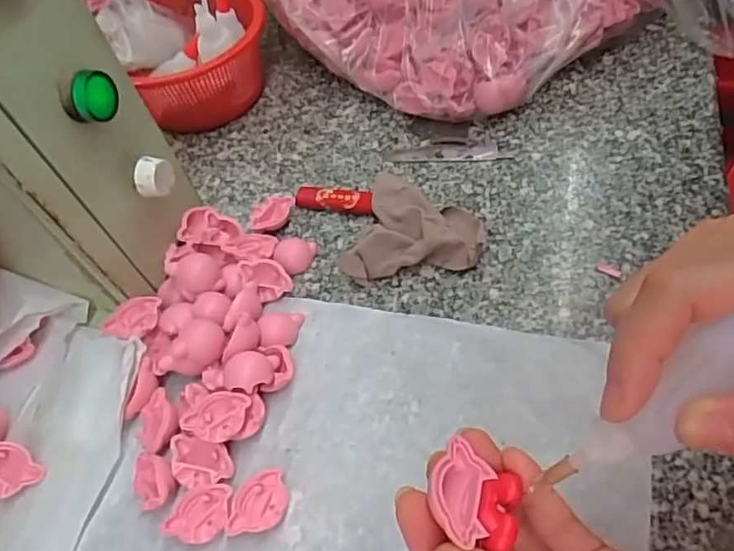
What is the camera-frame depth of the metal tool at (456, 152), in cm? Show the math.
Edges: (384, 154), (511, 152)
True span parallel to the image plane ≈ 10.3 cm
Span in the image = sqrt((511 - 384)^2 + (154 - 152)^2) = 127 px
Focal length ≈ 590 px
Distance from the camera = focal length * true span / span in the image = 590 * 10.3 / 127 = 47.9 cm
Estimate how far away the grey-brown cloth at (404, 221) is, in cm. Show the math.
Edges: (370, 191), (486, 240)
True span parallel to the image plane ≈ 8.7 cm
Span in the image = sqrt((486 - 370)^2 + (240 - 191)^2) = 126 px
Distance from the camera = focal length * true span / span in the image = 590 * 8.7 / 126 = 40.7 cm
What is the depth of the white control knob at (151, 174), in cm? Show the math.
Edges: (132, 177), (175, 177)
True span parallel to the image plane ≈ 2.7 cm
Span in the image = 175 - 132 = 43 px
Distance from the camera = focal length * true span / span in the image = 590 * 2.7 / 43 = 37.0 cm
